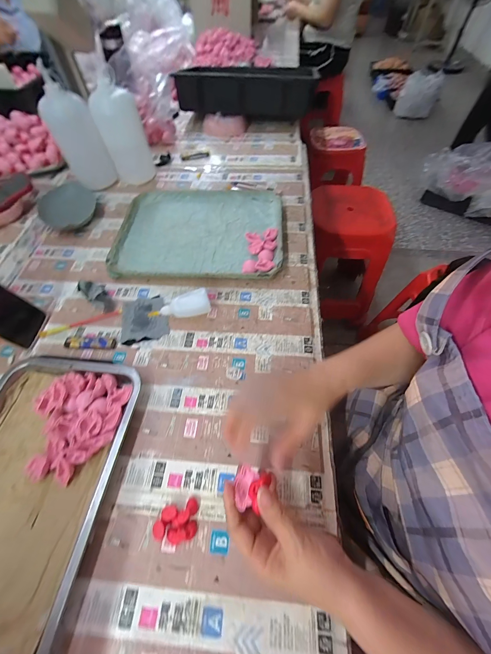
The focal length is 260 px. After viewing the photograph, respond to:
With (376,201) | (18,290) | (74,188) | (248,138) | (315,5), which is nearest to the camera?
(18,290)

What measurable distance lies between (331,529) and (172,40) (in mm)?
1587

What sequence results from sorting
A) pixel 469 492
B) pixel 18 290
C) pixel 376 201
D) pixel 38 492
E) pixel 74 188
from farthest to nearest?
pixel 376 201, pixel 74 188, pixel 18 290, pixel 38 492, pixel 469 492

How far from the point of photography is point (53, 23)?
21.92 inches

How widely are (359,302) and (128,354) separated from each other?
989 millimetres

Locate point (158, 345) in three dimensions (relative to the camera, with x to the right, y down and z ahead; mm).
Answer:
(-142, 30, 421)

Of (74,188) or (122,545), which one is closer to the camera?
(122,545)

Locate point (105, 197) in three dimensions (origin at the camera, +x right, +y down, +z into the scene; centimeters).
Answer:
(-34.5, -31.9, 63.5)

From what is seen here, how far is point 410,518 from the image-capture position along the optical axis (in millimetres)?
300

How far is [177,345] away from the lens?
16.58 inches

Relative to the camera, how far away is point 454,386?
0.727ft

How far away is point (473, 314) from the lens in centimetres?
24.3

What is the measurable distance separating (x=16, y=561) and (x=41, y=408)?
0.16 metres

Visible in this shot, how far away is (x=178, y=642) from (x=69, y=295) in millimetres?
503

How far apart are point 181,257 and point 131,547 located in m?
0.45

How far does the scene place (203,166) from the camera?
695 mm

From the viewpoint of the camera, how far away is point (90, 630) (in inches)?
9.87

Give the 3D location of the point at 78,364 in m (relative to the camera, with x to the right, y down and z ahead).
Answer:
(-0.249, 0.055, 0.384)

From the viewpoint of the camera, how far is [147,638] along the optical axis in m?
0.25

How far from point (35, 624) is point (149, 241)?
553mm

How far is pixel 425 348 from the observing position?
261 millimetres

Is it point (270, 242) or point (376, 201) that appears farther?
point (376, 201)
